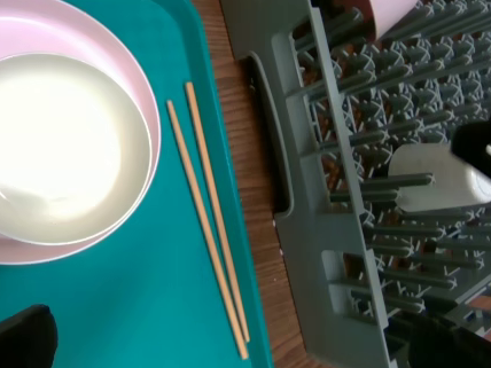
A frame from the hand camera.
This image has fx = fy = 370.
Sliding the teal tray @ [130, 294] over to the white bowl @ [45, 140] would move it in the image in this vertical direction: up.
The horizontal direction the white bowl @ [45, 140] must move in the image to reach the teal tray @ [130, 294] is right.
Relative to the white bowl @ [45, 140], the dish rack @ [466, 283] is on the right in the image.
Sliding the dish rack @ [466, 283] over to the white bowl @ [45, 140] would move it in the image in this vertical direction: up.
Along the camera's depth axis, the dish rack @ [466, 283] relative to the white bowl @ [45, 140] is farther.
